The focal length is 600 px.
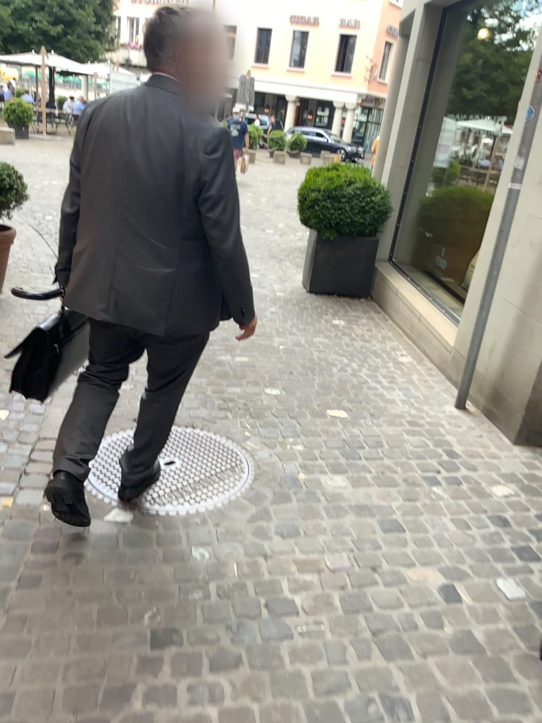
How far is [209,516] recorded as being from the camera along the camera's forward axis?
2201mm

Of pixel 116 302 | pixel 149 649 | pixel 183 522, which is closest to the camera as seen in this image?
pixel 149 649

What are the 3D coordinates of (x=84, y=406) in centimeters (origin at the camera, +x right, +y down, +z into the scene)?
(-62, 18, 199)

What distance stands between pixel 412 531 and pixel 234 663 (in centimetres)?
92

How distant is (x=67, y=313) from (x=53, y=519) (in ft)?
2.27

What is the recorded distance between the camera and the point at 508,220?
3.13 metres

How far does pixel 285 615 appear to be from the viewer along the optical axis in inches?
69.4

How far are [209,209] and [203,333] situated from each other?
1.39 feet

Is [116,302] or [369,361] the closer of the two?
[116,302]

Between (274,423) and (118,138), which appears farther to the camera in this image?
(274,423)

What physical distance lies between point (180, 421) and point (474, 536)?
4.75 ft

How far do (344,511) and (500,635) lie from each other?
71cm

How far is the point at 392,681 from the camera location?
5.17 ft

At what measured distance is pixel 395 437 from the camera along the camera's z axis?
2990 millimetres

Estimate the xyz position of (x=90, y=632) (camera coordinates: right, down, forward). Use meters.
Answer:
(-0.49, 0.76, 1.63)

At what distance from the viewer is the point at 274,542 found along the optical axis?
6.87ft

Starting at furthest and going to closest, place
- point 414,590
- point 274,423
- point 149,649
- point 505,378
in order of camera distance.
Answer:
point 505,378
point 274,423
point 414,590
point 149,649

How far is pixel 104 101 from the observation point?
1671mm

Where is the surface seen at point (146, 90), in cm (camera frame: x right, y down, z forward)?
(-34, -74, 167)

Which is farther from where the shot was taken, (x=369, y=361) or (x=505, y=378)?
(x=369, y=361)

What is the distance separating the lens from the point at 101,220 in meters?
1.71

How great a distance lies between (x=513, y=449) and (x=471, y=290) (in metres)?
0.94

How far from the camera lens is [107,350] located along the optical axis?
6.57 ft
